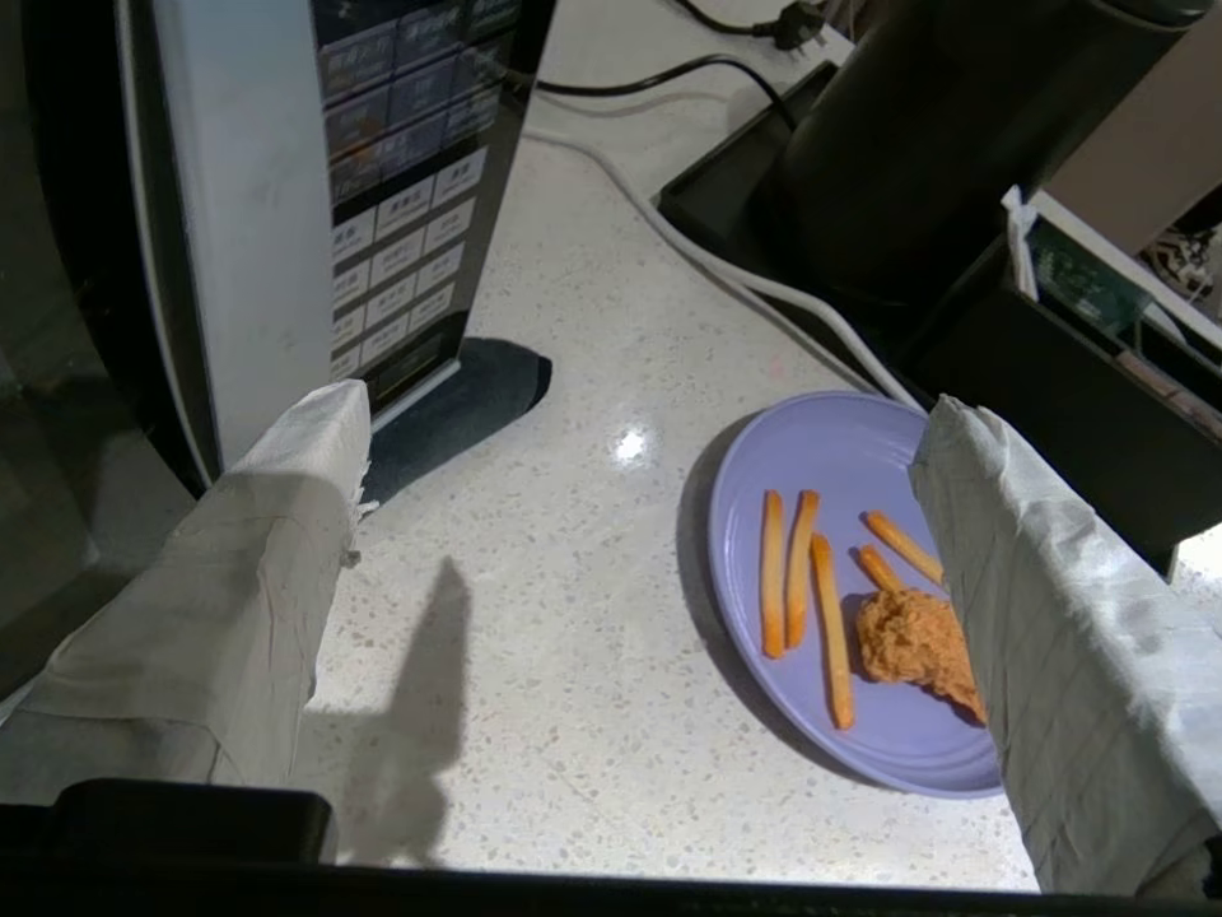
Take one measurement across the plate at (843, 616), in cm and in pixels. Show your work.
Actual size: about 16.6 cm
Edge pixels: (798, 398), (878, 781)
Size in the image = sqrt((878 - 798)^2 + (781 - 398)^2) = 391 px
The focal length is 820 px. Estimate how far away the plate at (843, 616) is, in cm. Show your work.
Depth = focal length * actual size / size in the image = 820 * 16.6 / 391 = 34.8 cm
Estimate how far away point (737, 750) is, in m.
0.322
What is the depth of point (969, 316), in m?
0.379
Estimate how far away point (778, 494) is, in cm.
36.8
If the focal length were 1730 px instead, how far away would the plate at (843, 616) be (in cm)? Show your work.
Depth = focal length * actual size / size in the image = 1730 * 16.6 / 391 = 73.4 cm
